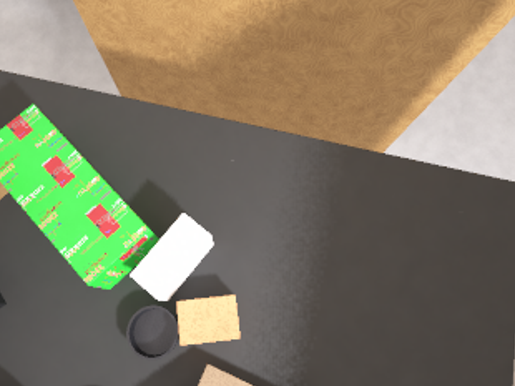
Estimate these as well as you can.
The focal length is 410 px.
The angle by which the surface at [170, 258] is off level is 0°.
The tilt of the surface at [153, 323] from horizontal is 0°.
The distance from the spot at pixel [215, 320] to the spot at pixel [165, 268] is 8 centimetres.
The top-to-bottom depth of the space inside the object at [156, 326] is 2 centimetres.
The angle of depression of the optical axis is 73°.
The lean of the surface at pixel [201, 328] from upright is 90°.
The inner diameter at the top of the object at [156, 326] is 5 centimetres.
